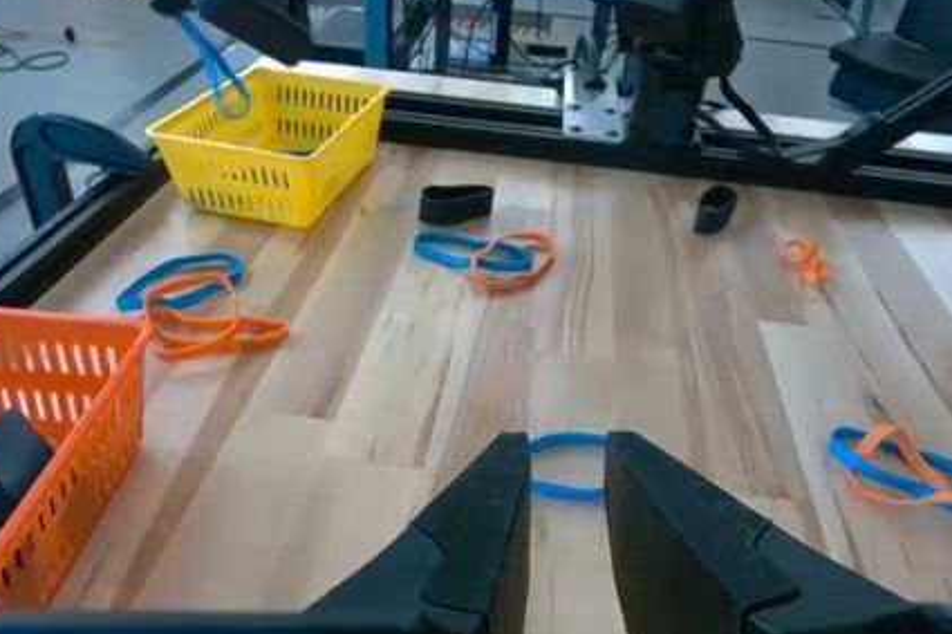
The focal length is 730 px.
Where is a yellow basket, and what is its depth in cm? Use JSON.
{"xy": [312, 113], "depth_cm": 57.3}
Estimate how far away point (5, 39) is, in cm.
331.2
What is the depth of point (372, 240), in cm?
47.6
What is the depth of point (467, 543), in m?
0.070
